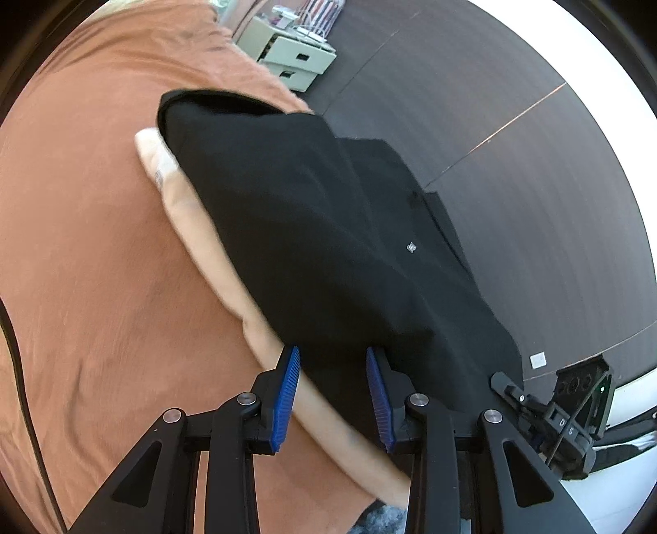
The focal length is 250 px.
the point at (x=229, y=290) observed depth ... 14.8 cm
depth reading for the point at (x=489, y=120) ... 72.0 cm
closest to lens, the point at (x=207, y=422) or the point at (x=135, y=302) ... The point at (x=207, y=422)
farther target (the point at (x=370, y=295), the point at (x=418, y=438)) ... The point at (x=370, y=295)
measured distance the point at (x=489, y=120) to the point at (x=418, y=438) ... 116.5 cm
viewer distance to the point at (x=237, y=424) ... 6.4 cm
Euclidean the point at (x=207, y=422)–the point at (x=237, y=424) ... 1.4 cm
